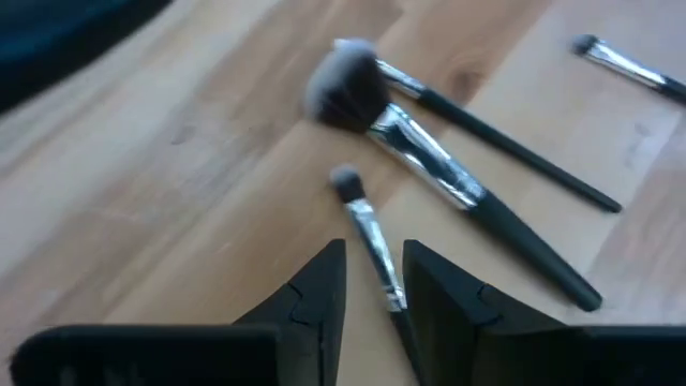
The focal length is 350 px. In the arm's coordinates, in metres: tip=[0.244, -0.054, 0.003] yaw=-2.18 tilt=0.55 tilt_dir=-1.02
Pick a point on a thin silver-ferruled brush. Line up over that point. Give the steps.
Thin silver-ferruled brush: at (364, 219)
Where the gripper would land: (361, 256)
Gap right in the picture ≈ 0.000 m
Gap up in the picture ≈ 0.014 m
Picture right, in the arm's axes = (cos(yaw), sin(yaw)) = (cos(-2.18), sin(-2.18)) = (-0.572, -0.820)
Picture up, in the arm's axes = (-sin(yaw), cos(yaw)) = (0.820, -0.572)
Move = gap right · picture right + gap up · picture up = 0.000 · (-0.572, -0.820) + 0.014 · (0.820, -0.572) = (0.011, -0.008) m
Goal = tip + move = (0.244, -0.054) + (0.011, -0.008) = (0.255, -0.062) m
Length of the move = √(0.011² + (-0.008)²) = 0.014 m
Already lined up (within 0.02 m)? 0.014 < 0.02, so yes
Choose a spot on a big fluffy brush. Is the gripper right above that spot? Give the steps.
Big fluffy brush: at (430, 161)
Where the gripper would land: (361, 256)
Gap right in the picture ≈ 0.025 m
Gap up in the picture ≈ 0.036 m
Picture right, in the arm's axes = (cos(yaw), sin(yaw)) = (cos(-2.18), sin(-2.18)) = (-0.572, -0.820)
Picture up, in the arm's axes = (-sin(yaw), cos(yaw)) = (0.820, -0.572)
Move = gap right · picture right + gap up · picture up = 0.025 · (-0.572, -0.820) + 0.036 · (0.820, -0.572) = (0.015, -0.041) m
Goal = tip + move = (0.244, -0.054) + (0.015, -0.041) = (0.259, -0.095) m
Length of the move = √(0.015² + (-0.041)²) = 0.044 m
Lined up (within 0.02 m)? 0.044 ≥ 0.02, so no
